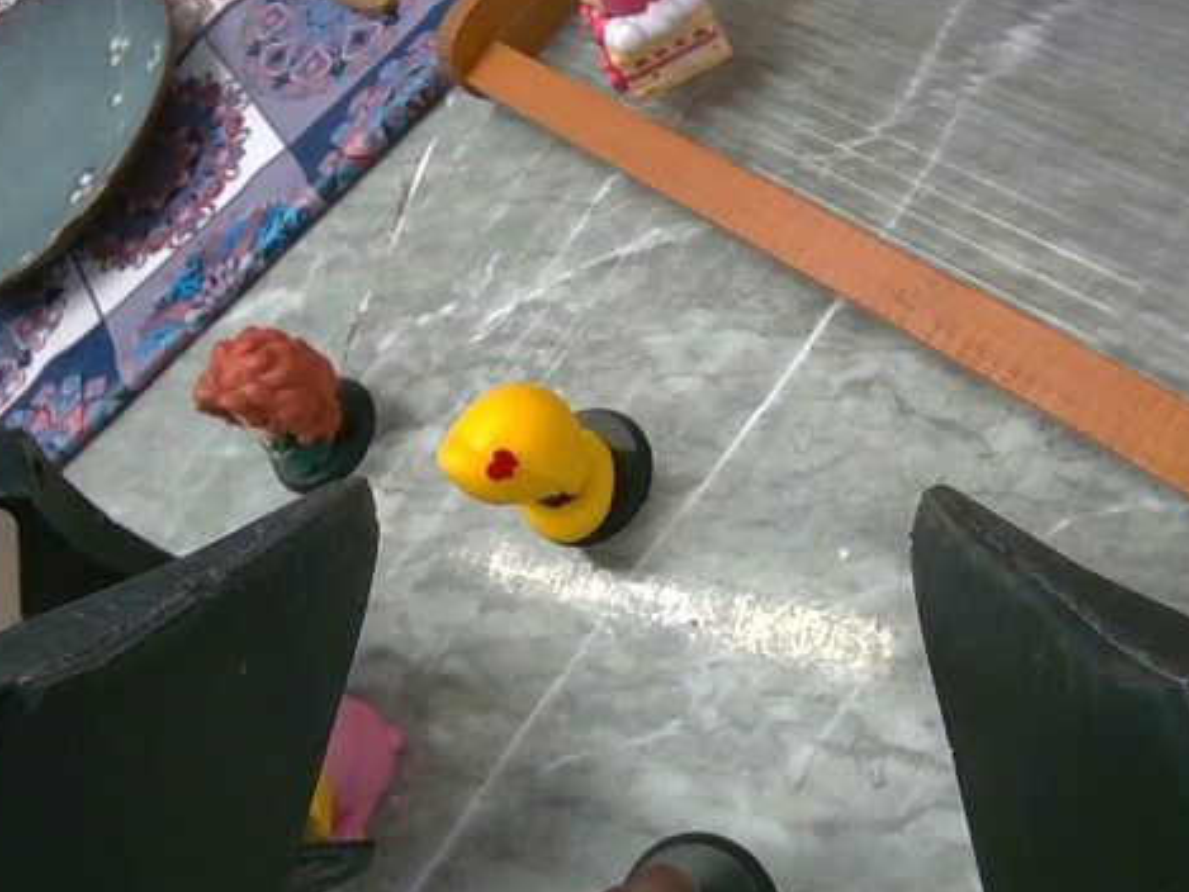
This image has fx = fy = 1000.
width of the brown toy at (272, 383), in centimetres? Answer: 3 centimetres
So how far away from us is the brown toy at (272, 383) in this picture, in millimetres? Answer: 327 millimetres
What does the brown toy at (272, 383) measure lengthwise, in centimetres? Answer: 6 centimetres
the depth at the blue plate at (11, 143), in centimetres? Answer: 53 centimetres
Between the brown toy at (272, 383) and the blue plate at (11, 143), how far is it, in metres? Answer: 0.33 metres
